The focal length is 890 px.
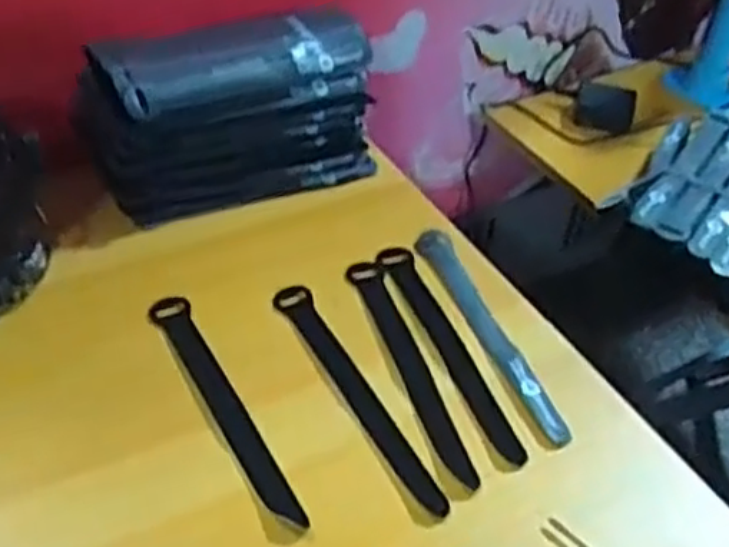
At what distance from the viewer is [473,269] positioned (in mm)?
650

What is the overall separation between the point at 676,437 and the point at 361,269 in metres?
0.861

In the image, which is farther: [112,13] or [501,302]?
[112,13]

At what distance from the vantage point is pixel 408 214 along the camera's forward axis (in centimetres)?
69.5

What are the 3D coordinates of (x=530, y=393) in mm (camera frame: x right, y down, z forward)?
(105, 76, 567)

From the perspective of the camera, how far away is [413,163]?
36.59 inches

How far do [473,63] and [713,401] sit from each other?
0.690 m

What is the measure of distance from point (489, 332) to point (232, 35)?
1.003ft

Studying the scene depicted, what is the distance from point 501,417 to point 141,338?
23.7 centimetres

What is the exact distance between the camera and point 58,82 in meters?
0.759

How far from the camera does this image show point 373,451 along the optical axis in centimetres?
52.6

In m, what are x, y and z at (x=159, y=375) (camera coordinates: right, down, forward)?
(-0.128, 0.064, 0.558)

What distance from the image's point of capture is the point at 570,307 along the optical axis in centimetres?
132.2

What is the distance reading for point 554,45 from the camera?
916 millimetres

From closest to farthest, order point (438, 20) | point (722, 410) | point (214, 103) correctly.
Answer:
point (214, 103) < point (438, 20) < point (722, 410)

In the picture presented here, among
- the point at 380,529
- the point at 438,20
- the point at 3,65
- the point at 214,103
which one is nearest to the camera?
the point at 380,529

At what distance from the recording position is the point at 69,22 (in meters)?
0.749

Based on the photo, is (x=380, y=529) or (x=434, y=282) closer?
(x=380, y=529)

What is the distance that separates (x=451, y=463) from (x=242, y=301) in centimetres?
18.4

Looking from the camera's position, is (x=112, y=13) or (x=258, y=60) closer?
(x=258, y=60)

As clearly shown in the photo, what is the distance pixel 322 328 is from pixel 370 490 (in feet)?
0.428

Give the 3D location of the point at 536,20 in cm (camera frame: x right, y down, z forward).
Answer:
(16.9, -24.8, 87.9)

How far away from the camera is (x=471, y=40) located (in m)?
0.860
